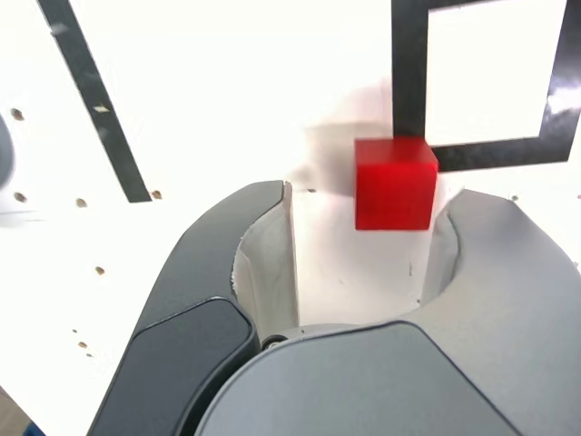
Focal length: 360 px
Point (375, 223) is 1.7 inches above the tabletop.
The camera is 8.3 inches above the tabletop.
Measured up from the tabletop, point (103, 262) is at 0.0 inches.
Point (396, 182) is 1.6 inches above the tabletop.
